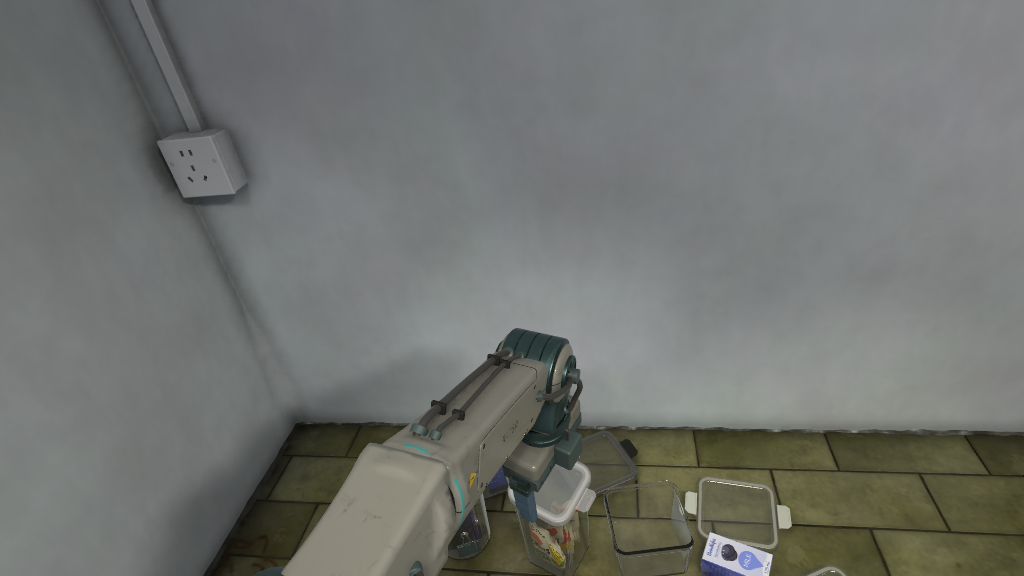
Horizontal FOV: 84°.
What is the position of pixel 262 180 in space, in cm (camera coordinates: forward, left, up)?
(84.5, 37.1, 16.0)

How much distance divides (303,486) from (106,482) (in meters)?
0.336

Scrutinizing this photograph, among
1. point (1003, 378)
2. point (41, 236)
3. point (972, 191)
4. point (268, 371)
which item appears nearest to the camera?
point (41, 236)

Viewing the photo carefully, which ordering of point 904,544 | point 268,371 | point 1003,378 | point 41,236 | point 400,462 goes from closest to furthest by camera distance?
point 400,462 < point 41,236 < point 904,544 < point 1003,378 < point 268,371

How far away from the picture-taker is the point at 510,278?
2.879ft

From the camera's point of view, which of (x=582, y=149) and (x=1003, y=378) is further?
(x=1003, y=378)

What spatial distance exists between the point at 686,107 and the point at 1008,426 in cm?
74.4

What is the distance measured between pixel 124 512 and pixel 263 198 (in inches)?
18.33

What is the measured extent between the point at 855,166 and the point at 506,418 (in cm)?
56.3

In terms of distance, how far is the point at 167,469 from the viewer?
2.684 feet

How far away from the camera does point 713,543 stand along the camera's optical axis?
2.567 ft

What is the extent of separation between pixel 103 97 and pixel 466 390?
2.134 feet

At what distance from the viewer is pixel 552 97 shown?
0.716 meters

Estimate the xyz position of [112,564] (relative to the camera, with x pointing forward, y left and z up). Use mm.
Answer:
(727, 511, -354)

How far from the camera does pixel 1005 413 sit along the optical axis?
88.2 centimetres

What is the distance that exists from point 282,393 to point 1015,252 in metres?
1.174

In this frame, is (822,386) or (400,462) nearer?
(400,462)

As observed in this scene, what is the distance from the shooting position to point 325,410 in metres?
1.114

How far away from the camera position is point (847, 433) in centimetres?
94.4

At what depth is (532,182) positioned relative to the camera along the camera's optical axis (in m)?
0.784

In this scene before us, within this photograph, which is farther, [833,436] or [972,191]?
[833,436]

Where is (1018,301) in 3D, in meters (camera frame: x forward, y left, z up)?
(0.776, -0.692, -0.018)

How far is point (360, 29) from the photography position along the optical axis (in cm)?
70.4
